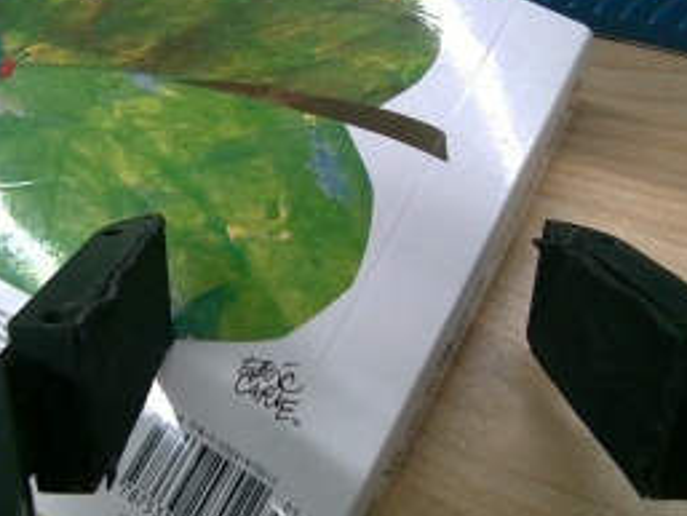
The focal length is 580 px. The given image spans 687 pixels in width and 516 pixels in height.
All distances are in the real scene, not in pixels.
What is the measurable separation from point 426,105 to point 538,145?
0.067 ft

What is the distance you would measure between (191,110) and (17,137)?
0.113ft

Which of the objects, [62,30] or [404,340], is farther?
[62,30]

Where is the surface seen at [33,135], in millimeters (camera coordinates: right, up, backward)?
(-59, 24, -106)

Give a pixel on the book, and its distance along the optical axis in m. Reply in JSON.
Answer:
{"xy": [273, 185], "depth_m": 0.100}

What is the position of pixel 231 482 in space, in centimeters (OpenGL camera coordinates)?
(-1.7, -3.4, -8.7)

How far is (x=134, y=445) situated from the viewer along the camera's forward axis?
0.09 metres

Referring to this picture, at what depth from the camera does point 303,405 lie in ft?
0.29

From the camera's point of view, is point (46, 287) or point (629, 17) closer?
point (46, 287)

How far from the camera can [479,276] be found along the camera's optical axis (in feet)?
0.32

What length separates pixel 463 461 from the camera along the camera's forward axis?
110 millimetres

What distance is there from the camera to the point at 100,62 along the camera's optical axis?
0.365ft

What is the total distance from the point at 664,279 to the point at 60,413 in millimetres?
74

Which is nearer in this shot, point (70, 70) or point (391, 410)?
point (391, 410)

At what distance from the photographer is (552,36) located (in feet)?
0.35

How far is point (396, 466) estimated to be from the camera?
108 mm

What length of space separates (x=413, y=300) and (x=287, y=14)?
0.06 metres

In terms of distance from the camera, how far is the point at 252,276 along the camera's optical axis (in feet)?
0.32

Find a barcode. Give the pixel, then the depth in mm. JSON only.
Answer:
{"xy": [207, 490], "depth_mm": 87}
